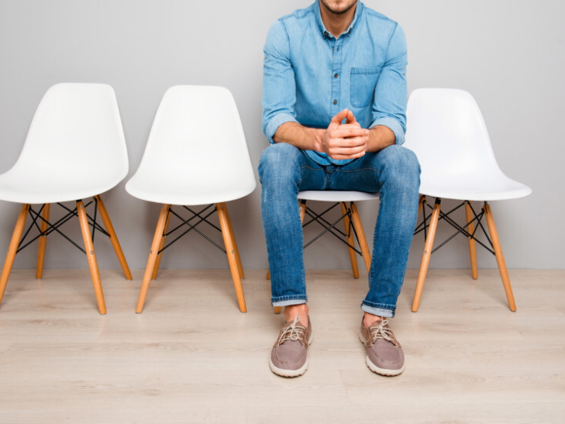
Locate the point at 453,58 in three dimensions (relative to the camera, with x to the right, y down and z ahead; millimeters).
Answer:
(737, -661, 2002)

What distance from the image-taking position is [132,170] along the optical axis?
6.70ft

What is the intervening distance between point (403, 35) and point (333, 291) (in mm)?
986

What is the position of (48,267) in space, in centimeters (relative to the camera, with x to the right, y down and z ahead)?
(-105, 25, 206)

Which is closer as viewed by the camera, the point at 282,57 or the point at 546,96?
the point at 282,57

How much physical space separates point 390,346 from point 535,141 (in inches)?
52.1

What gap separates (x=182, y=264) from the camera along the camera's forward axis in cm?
209

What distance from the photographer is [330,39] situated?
1570mm

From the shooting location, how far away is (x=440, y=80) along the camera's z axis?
6.63 ft

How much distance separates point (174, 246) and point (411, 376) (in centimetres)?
120

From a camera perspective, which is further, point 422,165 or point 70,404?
point 422,165

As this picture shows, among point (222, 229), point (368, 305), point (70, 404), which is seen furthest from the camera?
point (222, 229)

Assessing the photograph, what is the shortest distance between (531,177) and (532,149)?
0.12 metres

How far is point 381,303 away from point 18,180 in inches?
54.5

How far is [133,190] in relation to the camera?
1.59m

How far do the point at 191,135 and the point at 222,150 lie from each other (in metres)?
0.14

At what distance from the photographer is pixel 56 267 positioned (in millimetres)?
2061

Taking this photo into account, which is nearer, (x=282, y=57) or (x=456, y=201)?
(x=282, y=57)

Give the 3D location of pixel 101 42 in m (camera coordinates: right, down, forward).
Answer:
(-0.75, -0.71, 1.93)

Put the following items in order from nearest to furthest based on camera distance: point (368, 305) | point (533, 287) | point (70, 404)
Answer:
point (70, 404) < point (368, 305) < point (533, 287)

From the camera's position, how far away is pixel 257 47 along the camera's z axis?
6.41ft

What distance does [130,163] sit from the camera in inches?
80.2

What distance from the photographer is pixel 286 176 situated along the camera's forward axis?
1.35m
